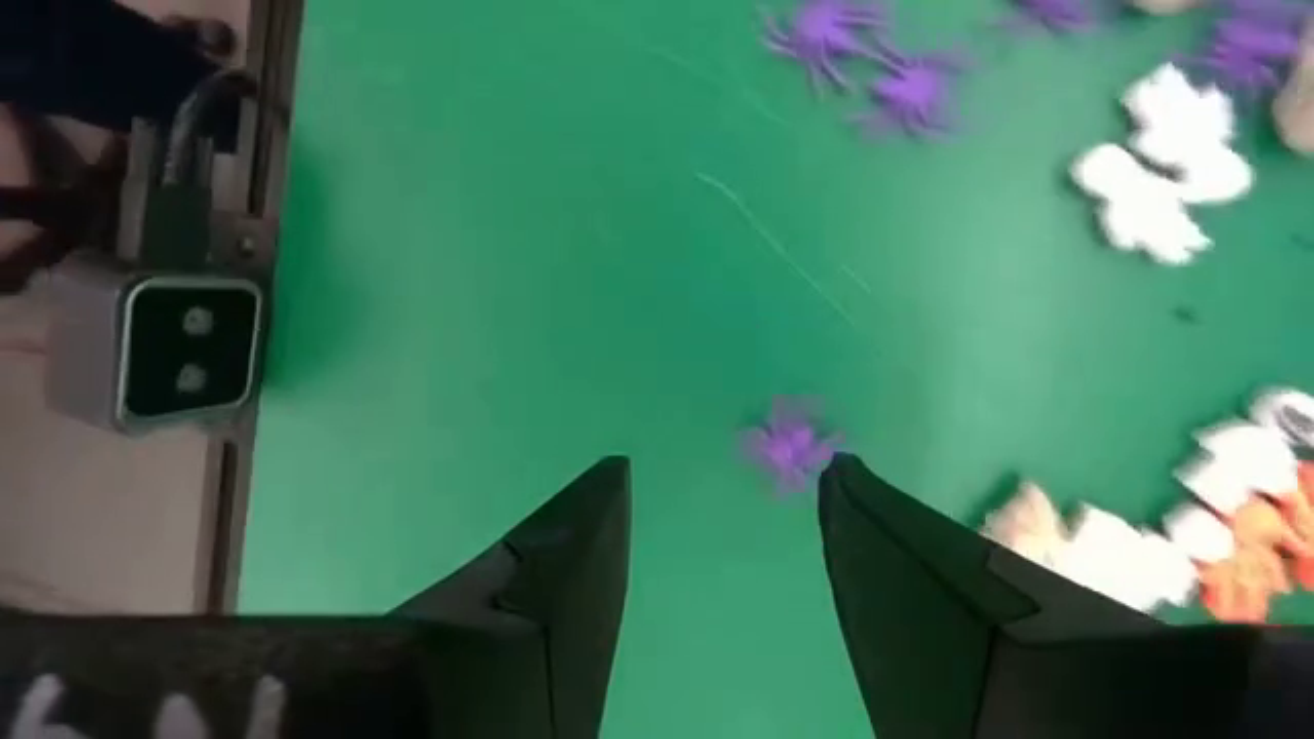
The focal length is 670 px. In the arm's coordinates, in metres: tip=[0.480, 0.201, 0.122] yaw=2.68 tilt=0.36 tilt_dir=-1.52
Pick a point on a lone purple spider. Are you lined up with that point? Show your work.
Lone purple spider: pixel (789, 442)
Going straight down, the gripper lands at: (750, 419)
Error right in the image: about 0.011 m
Error up in the image: about -0.007 m
Image right, in the arm's axes = (cos(yaw), sin(yaw)) = (cos(2.68), sin(2.68)) = (-0.895, 0.445)
Image up, in the arm's axes = (-sin(yaw), cos(yaw)) = (-0.445, -0.895)
Move = error right * image right + error up * image up = 0.011 * (-0.895, 0.445) + (-0.007) * (-0.445, -0.895) = (-0.007, 0.011) m
New position = tip + move = (0.480, 0.201) + (-0.007, 0.011) = (0.473, 0.212) m
Distance to move = sqrt((-0.007)^2 + 0.011^2) = 0.013 m
Lined up (within 0.02 m)? 0.013 < 0.02, so yes
